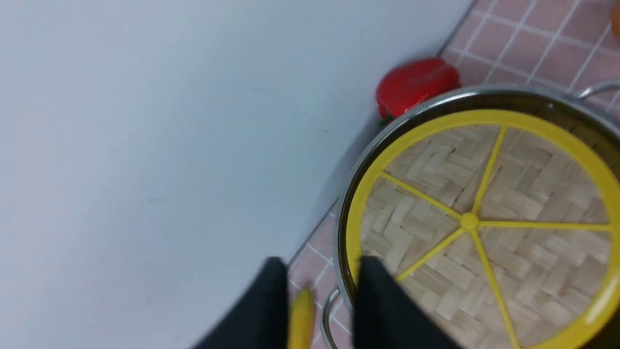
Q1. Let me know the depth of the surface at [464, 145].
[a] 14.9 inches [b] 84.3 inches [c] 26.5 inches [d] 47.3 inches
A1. [a]

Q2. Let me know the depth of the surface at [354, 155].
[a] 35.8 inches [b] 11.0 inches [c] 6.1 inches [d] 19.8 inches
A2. [d]

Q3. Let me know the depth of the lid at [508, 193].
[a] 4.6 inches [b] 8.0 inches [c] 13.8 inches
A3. [c]

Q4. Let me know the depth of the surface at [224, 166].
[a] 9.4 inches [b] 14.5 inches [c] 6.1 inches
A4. [b]

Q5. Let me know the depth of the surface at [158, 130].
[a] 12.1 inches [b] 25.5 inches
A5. [a]

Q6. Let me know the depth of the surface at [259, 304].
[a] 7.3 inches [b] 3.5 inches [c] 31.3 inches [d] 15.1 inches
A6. [b]

